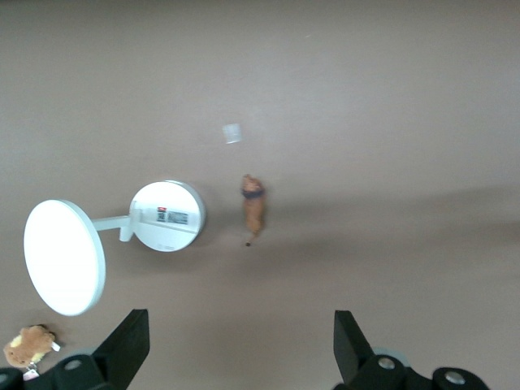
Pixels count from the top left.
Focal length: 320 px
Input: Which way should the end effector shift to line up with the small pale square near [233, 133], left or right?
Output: left
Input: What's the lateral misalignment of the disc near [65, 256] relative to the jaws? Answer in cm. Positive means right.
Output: -18.4
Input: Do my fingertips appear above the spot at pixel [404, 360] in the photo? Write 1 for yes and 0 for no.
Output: 1
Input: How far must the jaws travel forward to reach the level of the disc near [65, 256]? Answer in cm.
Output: 14.3
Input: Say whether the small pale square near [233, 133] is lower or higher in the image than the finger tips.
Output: higher
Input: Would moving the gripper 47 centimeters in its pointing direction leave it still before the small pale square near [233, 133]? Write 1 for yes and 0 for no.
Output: 0
